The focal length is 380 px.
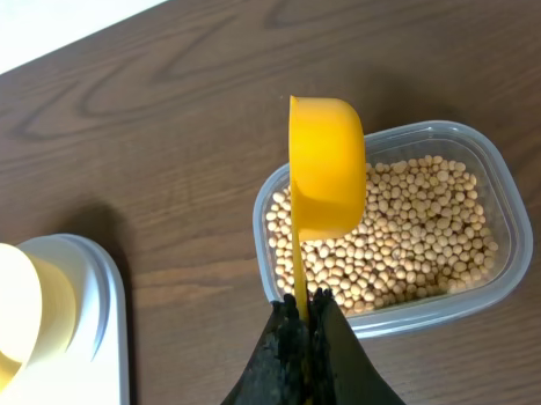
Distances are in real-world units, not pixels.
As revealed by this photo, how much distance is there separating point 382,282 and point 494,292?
62 millimetres

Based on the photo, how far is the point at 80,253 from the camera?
0.341 meters

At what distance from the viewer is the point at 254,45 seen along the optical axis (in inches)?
15.40

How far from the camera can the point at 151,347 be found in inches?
13.05

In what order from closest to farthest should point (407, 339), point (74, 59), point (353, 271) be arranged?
point (353, 271) → point (407, 339) → point (74, 59)

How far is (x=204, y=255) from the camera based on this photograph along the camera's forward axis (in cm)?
34.0

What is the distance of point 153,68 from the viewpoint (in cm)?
42.7

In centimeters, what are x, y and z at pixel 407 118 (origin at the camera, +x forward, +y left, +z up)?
(31.5, -11.8, 7.2)

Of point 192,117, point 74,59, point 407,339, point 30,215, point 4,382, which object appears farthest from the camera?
point 74,59

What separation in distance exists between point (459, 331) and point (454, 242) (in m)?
0.071

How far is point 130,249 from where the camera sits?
367mm

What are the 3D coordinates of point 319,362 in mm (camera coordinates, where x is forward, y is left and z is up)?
(69, -9, -30)

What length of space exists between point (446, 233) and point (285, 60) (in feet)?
0.764

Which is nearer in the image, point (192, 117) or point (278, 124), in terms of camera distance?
point (278, 124)

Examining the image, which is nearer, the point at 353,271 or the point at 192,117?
the point at 353,271

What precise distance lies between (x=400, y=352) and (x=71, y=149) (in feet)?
1.292

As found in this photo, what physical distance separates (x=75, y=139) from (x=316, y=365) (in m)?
0.441

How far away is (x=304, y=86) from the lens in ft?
1.173

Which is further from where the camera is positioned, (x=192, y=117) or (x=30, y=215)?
(x=30, y=215)

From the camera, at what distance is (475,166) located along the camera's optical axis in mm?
229

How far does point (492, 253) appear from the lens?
0.725ft

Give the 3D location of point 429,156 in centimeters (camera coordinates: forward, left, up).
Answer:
(24.8, -10.8, 3.1)

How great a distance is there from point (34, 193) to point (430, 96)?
1.390 feet
